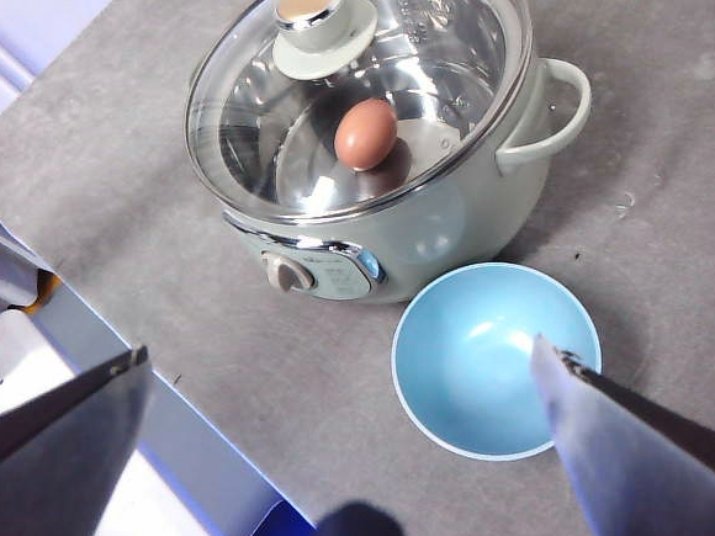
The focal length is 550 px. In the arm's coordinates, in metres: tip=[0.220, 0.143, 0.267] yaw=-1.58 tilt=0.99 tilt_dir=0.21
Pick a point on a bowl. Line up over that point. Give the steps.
Bowl: pixel (492, 359)
Spot straight below the gripper: (474, 521)
Offset right in the image ~ 0.025 m
Offset up in the image ~ 0.095 m
Image right, in the arm's axes = (cos(yaw), sin(yaw)) = (cos(-1.58), sin(-1.58)) = (-0.009, -1.000)
Image up, in the arm's axes = (-sin(yaw), cos(yaw)) = (1.000, -0.009)
Move = offset right * image right + offset up * image up = 0.025 * (-0.009, -1.000) + 0.095 * (1.000, -0.009) = (0.095, -0.026) m
New position = tip + move = (0.220, 0.143) + (0.095, -0.026) = (0.315, 0.117) m
Distance to move = sqrt(0.095**2 + (-0.026)**2) = 0.098 m
Lined up already (within 0.02 m)? 0.098 >= 0.02, so no
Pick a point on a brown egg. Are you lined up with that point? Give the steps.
Brown egg: pixel (365, 132)
Spot straight below the gripper: (474, 521)
Offset right in the image ~ -0.038 m
Offset up in the image ~ 0.242 m
Image right, in the arm's axes = (cos(yaw), sin(yaw)) = (cos(-1.58), sin(-1.58)) = (-0.009, -1.000)
Image up, in the arm's axes = (-sin(yaw), cos(yaw)) = (1.000, -0.009)
Move = offset right * image right + offset up * image up = -0.038 * (-0.009, -1.000) + 0.242 * (1.000, -0.009) = (0.242, 0.036) m
New position = tip + move = (0.220, 0.143) + (0.242, 0.036) = (0.462, 0.179) m
Distance to move = sqrt(0.242**2 + 0.036**2) = 0.245 m
Lined up (within 0.02 m)? 0.245 >= 0.02, so no
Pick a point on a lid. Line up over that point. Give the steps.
Lid: pixel (438, 33)
Spot straight below the gripper: (474, 521)
Offset right in the image ~ 0.023 m, after correcting for the viewing angle (in raw pixels, the point is left of the landing spot)
Offset up in the image ~ 0.296 m
Image right, in the arm's axes = (cos(yaw), sin(yaw)) = (cos(-1.58), sin(-1.58)) = (-0.009, -1.000)
Image up, in the arm's axes = (-sin(yaw), cos(yaw)) = (1.000, -0.009)
Move = offset right * image right + offset up * image up = 0.023 * (-0.009, -1.000) + 0.296 * (1.000, -0.009) = (0.296, -0.026) m
New position = tip + move = (0.220, 0.143) + (0.296, -0.026) = (0.516, 0.117) m
Distance to move = sqrt(0.296**2 + (-0.026)**2) = 0.297 m
Lined up already (within 0.02 m)? 0.297 >= 0.02, so no
